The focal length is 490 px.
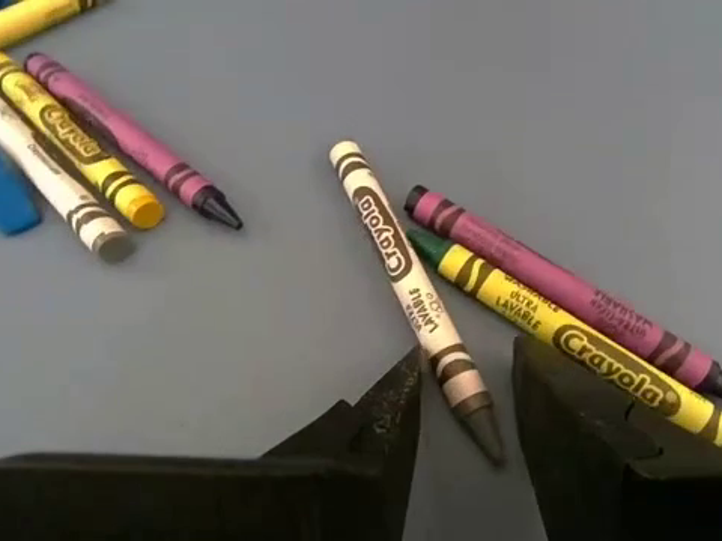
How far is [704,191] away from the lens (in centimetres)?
11.9

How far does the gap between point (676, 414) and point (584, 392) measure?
0.109 ft

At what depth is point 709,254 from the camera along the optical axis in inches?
4.30

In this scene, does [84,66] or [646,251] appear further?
[84,66]

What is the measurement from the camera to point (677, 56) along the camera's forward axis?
5.78 inches

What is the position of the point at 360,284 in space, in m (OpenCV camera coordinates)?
(0.000, 0.003, 0.107)

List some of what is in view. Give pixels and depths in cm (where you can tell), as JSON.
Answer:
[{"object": "whitish crayon", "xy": [405, 269], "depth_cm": 10.6}, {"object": "yellow crayon", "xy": [585, 358]}, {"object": "purple crayon", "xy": [564, 295], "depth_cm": 10.3}]

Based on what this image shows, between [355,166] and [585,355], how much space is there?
0.069 meters

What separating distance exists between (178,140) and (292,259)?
48mm

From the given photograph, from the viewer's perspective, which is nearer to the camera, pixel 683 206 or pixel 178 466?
pixel 178 466

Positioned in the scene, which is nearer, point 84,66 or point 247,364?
point 247,364

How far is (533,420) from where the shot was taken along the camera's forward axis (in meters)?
0.086

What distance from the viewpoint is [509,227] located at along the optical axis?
0.375 ft

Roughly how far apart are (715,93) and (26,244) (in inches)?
7.47

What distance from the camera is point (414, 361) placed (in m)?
0.089

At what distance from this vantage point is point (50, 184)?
0.387 feet

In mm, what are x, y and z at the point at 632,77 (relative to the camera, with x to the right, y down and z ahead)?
(83, -60, 142)

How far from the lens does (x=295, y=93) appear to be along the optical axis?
138 millimetres
